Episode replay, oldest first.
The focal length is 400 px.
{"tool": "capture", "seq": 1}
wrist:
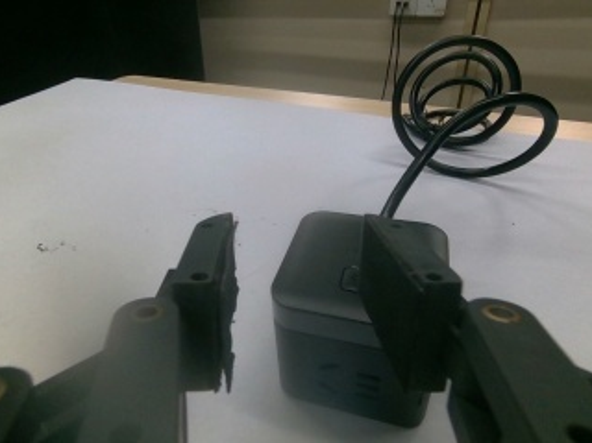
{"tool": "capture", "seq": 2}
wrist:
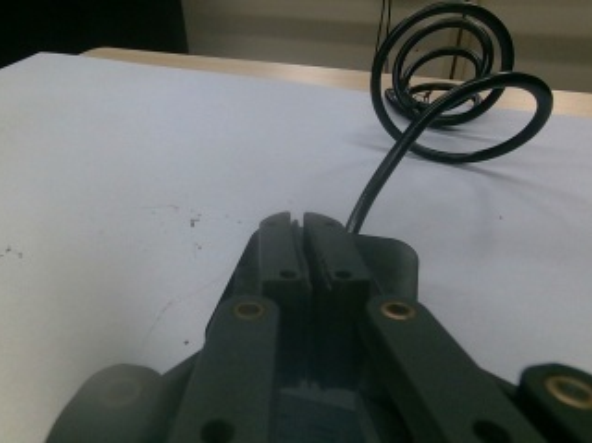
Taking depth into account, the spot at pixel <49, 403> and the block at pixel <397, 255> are 154 millimetres apart.
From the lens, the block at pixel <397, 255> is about 124 millimetres away.
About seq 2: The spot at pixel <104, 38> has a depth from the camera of 1049 millimetres.
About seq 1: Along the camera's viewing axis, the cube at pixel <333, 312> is 133 millimetres out.
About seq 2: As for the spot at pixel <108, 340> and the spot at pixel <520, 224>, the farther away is the spot at pixel <520, 224>.
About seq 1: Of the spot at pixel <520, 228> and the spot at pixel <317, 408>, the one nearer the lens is the spot at pixel <317, 408>.
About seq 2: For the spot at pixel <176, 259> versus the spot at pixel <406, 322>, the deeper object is the spot at pixel <176, 259>.
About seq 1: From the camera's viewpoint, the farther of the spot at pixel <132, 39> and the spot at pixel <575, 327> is the spot at pixel <132, 39>.
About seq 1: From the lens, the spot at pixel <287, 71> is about 1563 millimetres away.
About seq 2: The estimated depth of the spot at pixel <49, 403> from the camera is 160 millimetres.
